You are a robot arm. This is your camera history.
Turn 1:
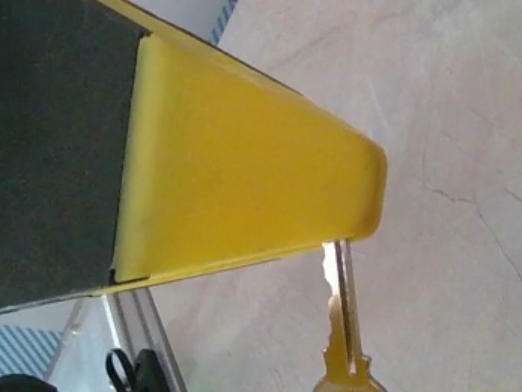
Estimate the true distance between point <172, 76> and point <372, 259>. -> Approx. 24.5 cm.
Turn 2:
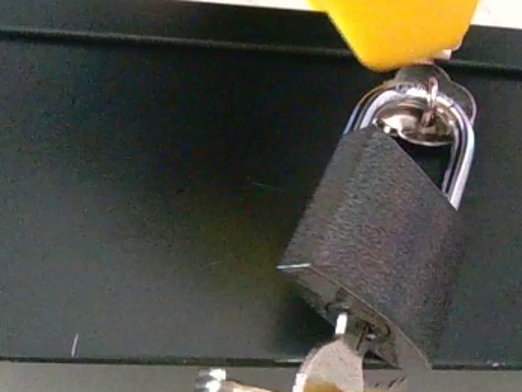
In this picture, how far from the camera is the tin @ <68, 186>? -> Approx. 12.0 cm.
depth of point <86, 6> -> Approx. 14.0 cm.
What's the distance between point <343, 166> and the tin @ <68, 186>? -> Approx. 5.8 cm.
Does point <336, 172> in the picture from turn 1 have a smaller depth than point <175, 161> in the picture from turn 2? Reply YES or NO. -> YES.
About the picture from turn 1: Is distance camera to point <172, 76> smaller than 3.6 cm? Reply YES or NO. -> NO.
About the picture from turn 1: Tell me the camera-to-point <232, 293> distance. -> Approx. 42.2 cm.
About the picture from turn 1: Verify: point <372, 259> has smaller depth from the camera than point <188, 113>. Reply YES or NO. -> NO.
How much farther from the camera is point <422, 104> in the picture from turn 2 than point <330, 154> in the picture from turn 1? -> 3.6 cm.
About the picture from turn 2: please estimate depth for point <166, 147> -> Approx. 12.5 cm.
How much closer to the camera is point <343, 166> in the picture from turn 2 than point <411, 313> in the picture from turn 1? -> 18.3 cm.
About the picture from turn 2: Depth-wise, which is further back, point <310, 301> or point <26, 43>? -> Point <26, 43>.
